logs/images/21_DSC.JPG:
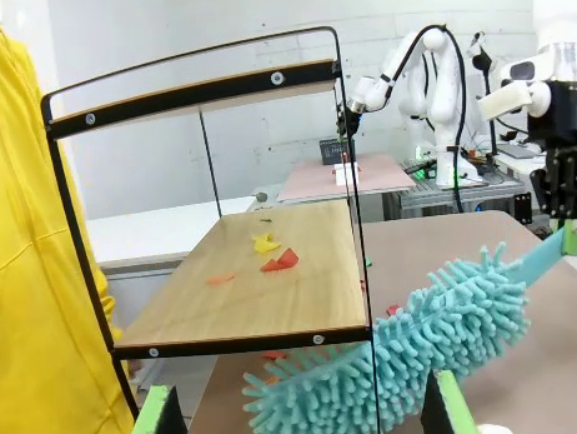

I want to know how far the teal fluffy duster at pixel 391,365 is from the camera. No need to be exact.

0.36 m.

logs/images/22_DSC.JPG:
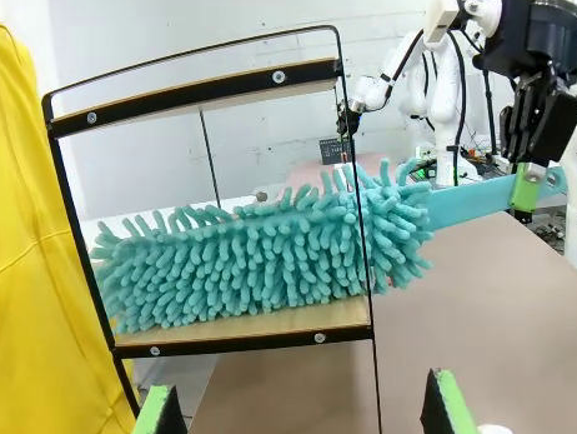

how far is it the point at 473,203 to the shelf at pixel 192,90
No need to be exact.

0.24 m.

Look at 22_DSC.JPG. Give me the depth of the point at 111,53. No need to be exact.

2.28 m.

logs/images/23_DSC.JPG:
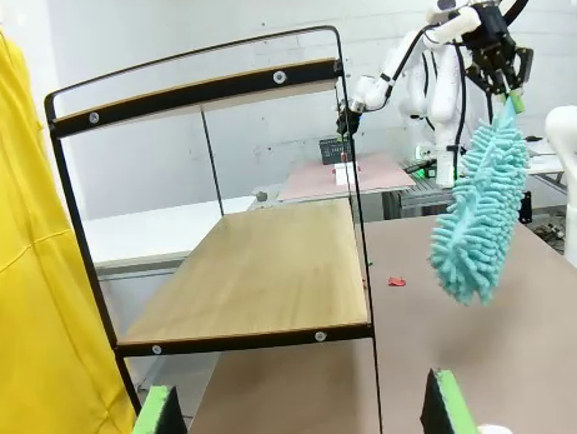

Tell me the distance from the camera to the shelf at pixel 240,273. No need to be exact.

0.44 m.

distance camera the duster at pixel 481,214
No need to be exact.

0.50 m.

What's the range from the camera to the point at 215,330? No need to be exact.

0.33 m.

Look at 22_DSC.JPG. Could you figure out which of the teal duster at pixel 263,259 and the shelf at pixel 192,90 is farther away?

The teal duster.

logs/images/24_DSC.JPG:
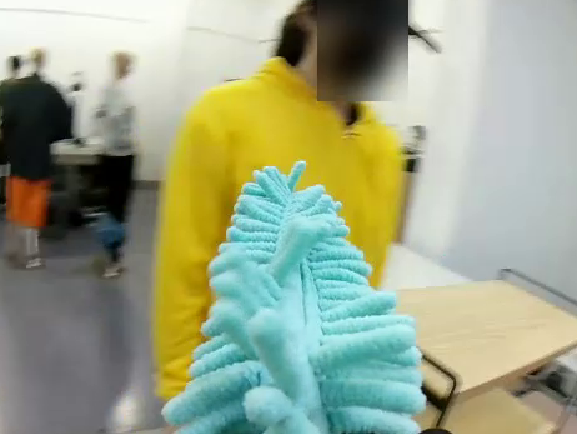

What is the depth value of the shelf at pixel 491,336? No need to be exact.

0.46 m.

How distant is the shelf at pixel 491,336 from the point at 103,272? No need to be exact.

3.19 m.

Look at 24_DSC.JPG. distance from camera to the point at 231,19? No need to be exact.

5.83 m.

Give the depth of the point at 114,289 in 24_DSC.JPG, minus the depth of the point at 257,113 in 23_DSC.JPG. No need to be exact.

-0.63 m.

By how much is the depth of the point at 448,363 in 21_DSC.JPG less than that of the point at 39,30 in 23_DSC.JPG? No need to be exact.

1.31 m.

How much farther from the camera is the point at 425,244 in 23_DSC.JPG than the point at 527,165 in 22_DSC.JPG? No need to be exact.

0.56 m.

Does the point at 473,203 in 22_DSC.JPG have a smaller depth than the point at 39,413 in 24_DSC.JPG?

Yep.

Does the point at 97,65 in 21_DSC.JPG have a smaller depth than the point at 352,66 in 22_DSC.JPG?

Yep.

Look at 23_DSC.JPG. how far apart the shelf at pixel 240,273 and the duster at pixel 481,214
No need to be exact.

0.28 m.

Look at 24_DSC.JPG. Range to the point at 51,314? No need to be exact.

2.48 m.

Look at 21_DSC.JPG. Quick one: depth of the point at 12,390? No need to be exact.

0.44 m.

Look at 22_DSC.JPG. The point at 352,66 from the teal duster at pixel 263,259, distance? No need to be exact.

3.43 m.

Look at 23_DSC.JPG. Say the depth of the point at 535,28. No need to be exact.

3.26 m.

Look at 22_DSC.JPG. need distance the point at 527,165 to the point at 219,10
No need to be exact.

3.53 m.

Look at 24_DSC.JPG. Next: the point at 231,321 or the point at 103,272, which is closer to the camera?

The point at 231,321.

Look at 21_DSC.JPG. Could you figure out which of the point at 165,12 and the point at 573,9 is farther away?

The point at 165,12.

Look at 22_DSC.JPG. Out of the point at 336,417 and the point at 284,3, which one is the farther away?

The point at 284,3.

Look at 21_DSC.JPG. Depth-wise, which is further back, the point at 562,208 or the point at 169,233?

The point at 169,233.

